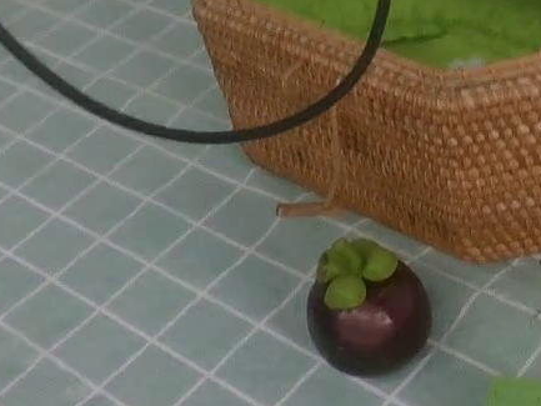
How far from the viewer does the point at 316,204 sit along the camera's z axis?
2.232 ft

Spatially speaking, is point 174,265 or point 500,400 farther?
point 174,265

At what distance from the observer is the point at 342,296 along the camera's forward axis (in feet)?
1.79

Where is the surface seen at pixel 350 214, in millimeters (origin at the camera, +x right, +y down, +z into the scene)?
(47, 7, 670)

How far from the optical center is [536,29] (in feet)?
2.18

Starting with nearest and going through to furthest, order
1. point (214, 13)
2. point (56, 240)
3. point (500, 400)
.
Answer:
point (500, 400) < point (214, 13) < point (56, 240)

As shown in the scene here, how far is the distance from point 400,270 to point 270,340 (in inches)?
3.74

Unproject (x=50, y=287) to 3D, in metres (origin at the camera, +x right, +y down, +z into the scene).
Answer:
(-0.133, 0.052, 0.701)

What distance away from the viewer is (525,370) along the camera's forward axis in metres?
0.55

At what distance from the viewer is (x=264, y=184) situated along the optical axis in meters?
0.72

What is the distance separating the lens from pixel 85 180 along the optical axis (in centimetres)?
77.8

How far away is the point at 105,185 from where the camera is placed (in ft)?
2.51

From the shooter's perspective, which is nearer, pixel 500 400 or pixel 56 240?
pixel 500 400

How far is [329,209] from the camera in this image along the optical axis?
0.67m

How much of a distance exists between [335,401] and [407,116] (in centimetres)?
14.8

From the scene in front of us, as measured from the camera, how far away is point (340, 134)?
24.10 inches

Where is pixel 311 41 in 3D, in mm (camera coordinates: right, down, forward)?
(22, -84, 593)

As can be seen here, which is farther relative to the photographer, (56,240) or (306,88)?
(56,240)

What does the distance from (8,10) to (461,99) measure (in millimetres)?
580

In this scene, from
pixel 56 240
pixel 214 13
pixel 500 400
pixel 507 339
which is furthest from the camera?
pixel 56 240

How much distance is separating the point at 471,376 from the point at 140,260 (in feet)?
0.76

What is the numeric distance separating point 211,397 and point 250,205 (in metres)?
0.15

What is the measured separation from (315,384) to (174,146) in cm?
25.0
